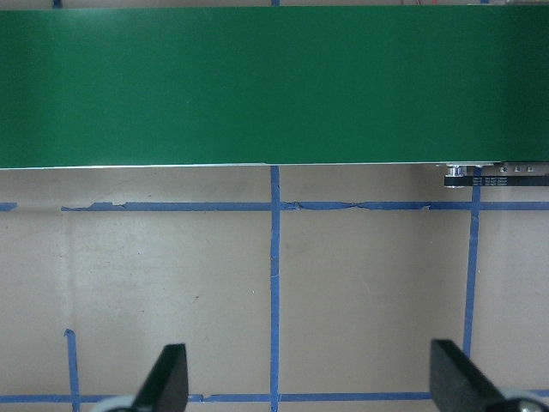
| fingertip-to-belt located at (274, 86) distance | 28.3 cm. |
